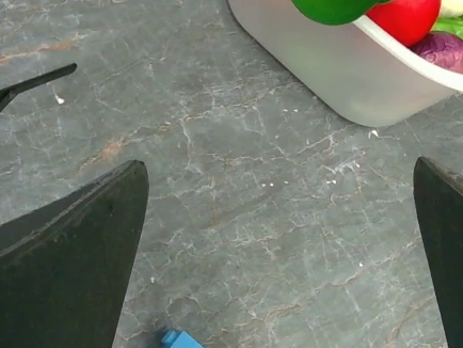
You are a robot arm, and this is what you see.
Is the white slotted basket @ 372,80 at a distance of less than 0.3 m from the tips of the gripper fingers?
yes
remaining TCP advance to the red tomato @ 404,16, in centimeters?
17.9 cm
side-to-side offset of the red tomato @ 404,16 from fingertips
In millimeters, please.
right by 88 mm
